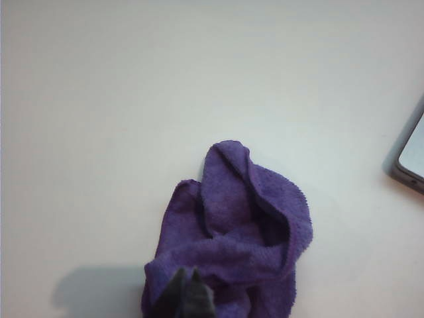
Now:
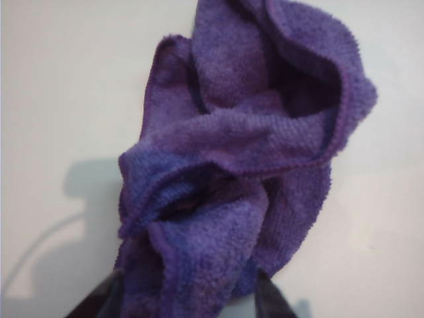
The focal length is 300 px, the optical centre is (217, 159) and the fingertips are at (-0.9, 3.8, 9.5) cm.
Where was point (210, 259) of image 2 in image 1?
out of view
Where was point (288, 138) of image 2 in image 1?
[261, 260]
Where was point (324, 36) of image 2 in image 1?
[283, 193]
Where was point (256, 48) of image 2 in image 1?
[243, 196]
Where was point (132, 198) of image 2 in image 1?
[156, 298]
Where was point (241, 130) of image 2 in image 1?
[232, 252]
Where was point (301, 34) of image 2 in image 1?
[269, 190]
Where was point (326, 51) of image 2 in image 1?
[284, 204]
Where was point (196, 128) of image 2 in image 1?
[202, 248]
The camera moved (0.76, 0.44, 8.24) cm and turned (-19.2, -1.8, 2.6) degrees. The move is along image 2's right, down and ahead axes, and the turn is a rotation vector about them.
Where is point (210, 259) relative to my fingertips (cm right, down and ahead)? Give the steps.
Same point in image 1: out of view, so can't triangulate
Estimated depth ≈ 10.7 cm
Right of the camera = (x - centre x) × depth / focal length = (210 - 217) × 10.7 / 300 = -0.2 cm
Down from the camera = (y - centre y) × depth / focal length = (259 - 159) × 10.7 / 300 = 3.6 cm
Offset = (right, down, depth) - fingertips = (-0.2, 3.6, 10.7) - (-0.9, 3.8, 9.5) = (0.7, -0.2, 1.2) cm
If I closed now, would that point be between the fingertips? maybe
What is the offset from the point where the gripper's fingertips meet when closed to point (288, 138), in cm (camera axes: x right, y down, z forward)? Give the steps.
Same point in image 1: (261, 260)
Lens distortion: small
With the camera's turn undone = (261, 260) rotated by (19.2, 1.8, -2.6) degrees = (270, 154)
Disparity in x = 270 - 288 = -18 px
Pixels from centre = 270 - 217 = 53 px
Depth = (focal length × move right - pixels from centre × move ahead) / disparity = (300 × 0.76 - 53 × 8.24) / (-18) = (228 - 436.72) / (-18) = -208.72 / (-18) = 11.6 cm
Right of the camera = (x - centre x) × depth / focal length = (288 - 217) × 11.6 / 300 = 2.7 cm
Down from the camera = (y - centre y) × depth / focal length = (138 - 159) × 11.6 / 300 = -0.8 cm
Offset = (right, down, depth) - fingertips = (2.7, -0.8, 11.6) - (-0.9, 3.8, 9.5) = (3.6, -4.6, 2.1) cm
If I closed now, would that point be between the fingertips? no
